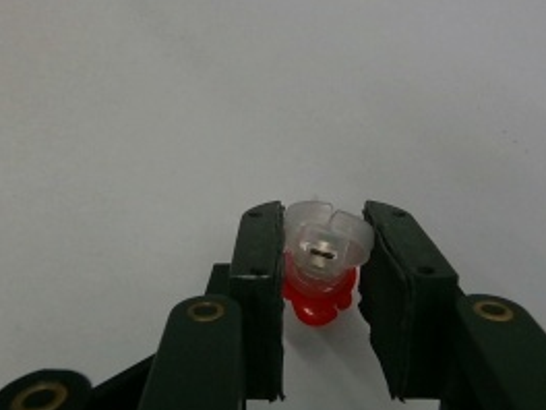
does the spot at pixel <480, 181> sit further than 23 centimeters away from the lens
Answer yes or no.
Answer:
no
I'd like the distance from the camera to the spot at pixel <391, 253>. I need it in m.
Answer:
0.08 meters, roughly.
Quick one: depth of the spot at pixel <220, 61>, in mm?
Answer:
Its depth is about 163 millimeters.
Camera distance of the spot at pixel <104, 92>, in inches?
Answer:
6 inches.
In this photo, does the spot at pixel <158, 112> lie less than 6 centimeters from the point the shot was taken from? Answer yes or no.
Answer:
no
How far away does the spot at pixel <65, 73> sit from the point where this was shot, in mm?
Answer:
Close to 159 millimeters.
